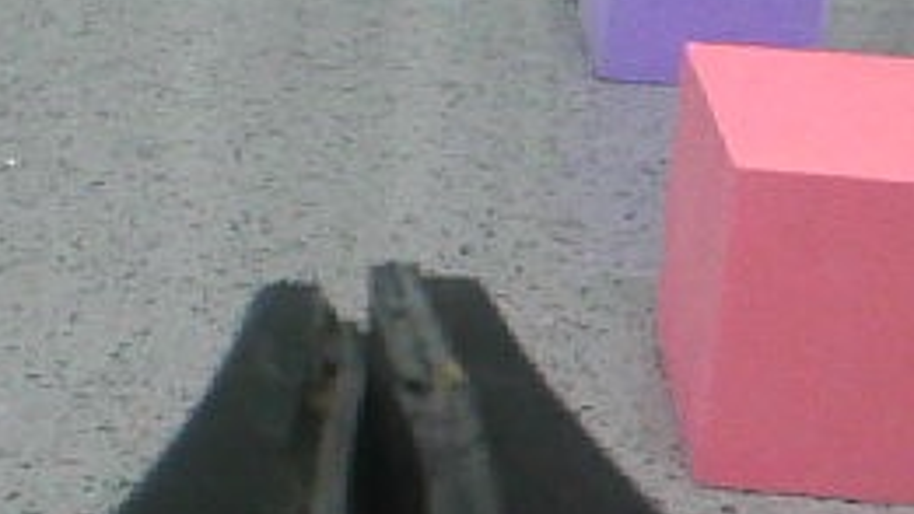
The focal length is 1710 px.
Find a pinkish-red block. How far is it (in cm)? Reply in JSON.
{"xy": [870, 274], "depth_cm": 28.5}
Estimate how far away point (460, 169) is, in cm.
42.2
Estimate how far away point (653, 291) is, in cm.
36.6
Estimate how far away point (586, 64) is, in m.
0.501
